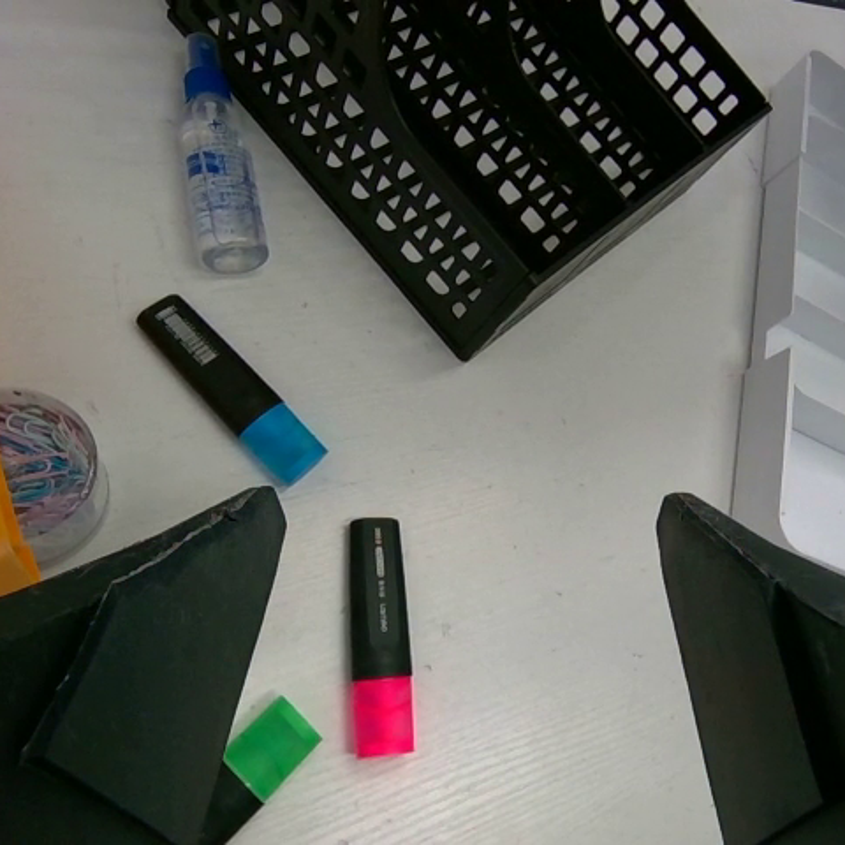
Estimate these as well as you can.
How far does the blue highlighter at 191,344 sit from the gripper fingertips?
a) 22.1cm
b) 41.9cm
a) 22.1cm
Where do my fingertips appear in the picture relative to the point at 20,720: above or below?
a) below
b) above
b) above
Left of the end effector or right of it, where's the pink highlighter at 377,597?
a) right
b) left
b) left
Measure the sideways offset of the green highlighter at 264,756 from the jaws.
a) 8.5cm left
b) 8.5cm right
a) 8.5cm left
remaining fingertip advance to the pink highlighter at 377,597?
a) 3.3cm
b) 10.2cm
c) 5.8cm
c) 5.8cm
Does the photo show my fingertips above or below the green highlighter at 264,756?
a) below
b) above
b) above
